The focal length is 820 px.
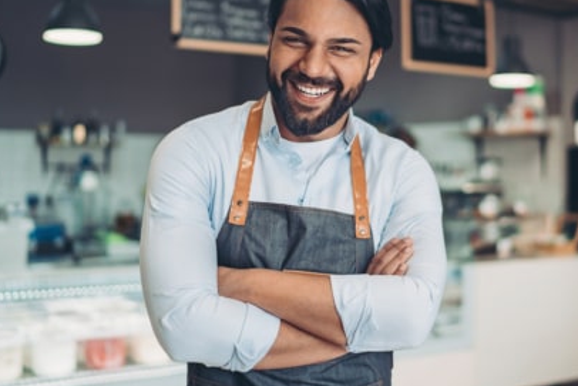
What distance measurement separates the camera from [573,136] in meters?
5.19

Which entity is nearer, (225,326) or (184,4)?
(225,326)

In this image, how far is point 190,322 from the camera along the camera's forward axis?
138 cm

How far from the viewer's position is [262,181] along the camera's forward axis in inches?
59.8

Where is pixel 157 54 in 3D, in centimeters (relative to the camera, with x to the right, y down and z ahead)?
(-127, -134, 808)

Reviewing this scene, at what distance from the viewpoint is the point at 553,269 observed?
13.8ft

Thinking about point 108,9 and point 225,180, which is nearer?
point 225,180

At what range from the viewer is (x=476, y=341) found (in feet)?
12.8

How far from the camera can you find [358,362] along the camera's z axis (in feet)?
4.85

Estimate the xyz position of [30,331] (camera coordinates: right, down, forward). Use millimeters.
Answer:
(-918, 492, 3035)

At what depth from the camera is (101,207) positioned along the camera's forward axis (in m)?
7.61

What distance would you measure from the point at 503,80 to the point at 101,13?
450cm

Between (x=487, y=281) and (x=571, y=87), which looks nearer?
(x=487, y=281)

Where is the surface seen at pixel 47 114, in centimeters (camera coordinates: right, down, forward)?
(-212, -69, 746)

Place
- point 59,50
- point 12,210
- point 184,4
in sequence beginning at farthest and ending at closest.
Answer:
1. point 59,50
2. point 12,210
3. point 184,4

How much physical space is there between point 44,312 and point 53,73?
4.81 m

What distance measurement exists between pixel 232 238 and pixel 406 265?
1.05 ft

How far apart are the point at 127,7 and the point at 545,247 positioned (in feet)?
16.3

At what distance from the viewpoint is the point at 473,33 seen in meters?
4.54

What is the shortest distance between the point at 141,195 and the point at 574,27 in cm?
423

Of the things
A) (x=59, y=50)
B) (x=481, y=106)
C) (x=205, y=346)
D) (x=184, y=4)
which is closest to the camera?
(x=205, y=346)

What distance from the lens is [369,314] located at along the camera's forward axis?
1.42m

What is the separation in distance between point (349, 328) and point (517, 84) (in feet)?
11.4
